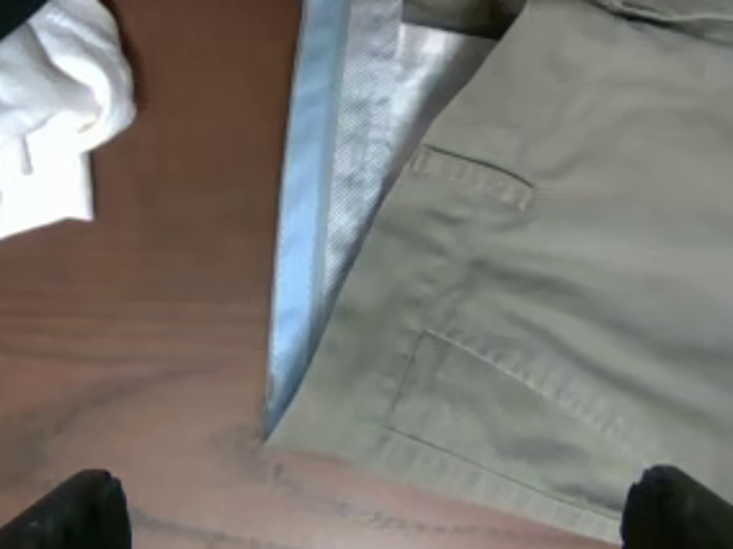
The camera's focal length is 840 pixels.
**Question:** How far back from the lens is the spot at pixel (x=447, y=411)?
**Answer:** Roughly 35 cm.

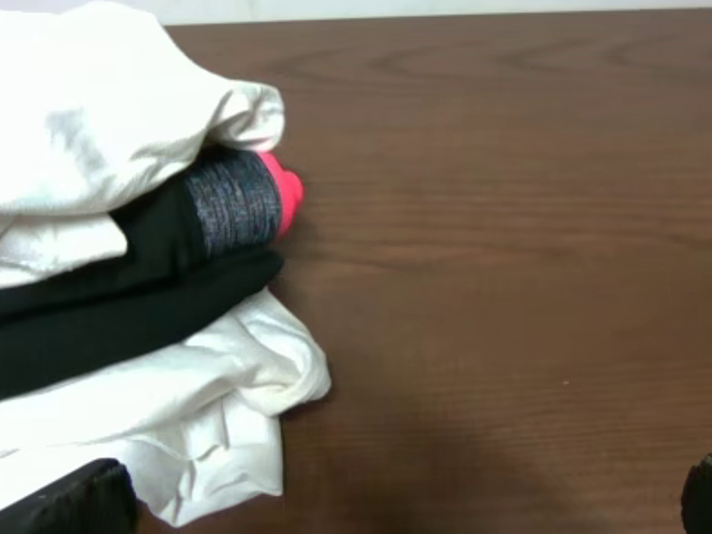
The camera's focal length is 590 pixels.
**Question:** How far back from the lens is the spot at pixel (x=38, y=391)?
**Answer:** Roughly 20 cm.

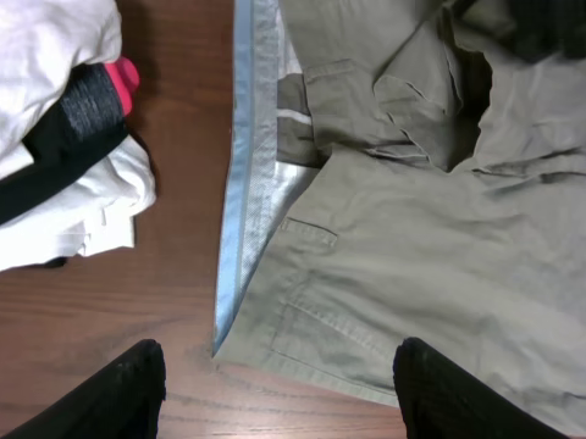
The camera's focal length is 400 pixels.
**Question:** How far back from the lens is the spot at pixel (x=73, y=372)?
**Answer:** Roughly 32 cm.

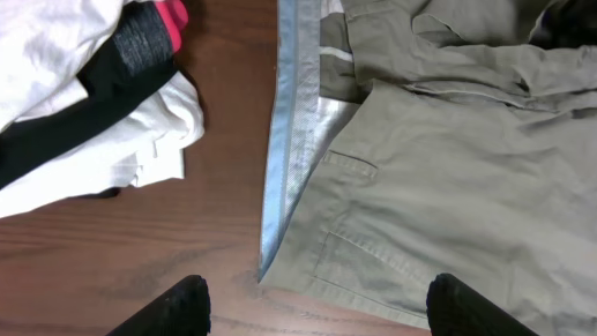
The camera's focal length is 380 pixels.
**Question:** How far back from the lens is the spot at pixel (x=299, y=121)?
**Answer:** Roughly 35 cm.

